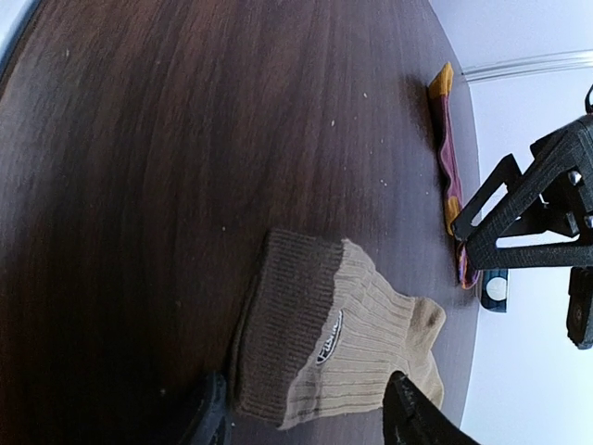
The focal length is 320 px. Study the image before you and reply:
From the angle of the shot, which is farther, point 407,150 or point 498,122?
point 498,122

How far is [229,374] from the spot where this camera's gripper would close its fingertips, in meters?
0.03

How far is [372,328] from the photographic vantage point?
17.0cm

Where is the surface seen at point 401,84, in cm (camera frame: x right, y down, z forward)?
(8.5, -11.4, 23.9)

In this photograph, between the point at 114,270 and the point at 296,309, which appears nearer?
the point at 114,270

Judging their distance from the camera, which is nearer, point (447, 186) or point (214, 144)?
point (214, 144)

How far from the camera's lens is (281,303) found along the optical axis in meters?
0.11

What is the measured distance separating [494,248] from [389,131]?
0.376ft

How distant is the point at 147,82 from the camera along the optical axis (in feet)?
0.26

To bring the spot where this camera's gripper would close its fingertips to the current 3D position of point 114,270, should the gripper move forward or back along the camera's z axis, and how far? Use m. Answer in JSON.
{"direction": "back", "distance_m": 0.020}

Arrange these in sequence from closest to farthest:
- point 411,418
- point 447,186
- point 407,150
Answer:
point 411,418
point 407,150
point 447,186

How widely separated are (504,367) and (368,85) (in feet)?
2.10

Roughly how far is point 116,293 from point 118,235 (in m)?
0.02

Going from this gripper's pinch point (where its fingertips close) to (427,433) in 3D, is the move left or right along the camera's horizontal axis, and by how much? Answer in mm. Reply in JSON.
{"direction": "right", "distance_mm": 27}

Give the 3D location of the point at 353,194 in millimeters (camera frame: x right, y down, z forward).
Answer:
(28, -14, 165)

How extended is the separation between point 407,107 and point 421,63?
10.2cm

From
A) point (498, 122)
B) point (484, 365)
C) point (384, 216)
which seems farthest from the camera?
point (498, 122)

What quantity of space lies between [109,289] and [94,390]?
0.094 ft

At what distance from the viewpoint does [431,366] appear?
25.4 centimetres

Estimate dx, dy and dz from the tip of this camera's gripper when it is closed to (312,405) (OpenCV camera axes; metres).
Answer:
(0.004, 0.029, 0.034)

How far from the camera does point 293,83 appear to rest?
130 millimetres

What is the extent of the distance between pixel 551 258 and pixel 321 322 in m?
0.11

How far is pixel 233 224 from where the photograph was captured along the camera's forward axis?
0.10 m

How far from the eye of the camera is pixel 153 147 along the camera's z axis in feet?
0.27

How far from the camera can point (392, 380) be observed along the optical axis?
8.5 cm

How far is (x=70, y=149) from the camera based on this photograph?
63mm

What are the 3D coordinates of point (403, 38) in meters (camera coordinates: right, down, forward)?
(0.101, -0.179, 0.263)
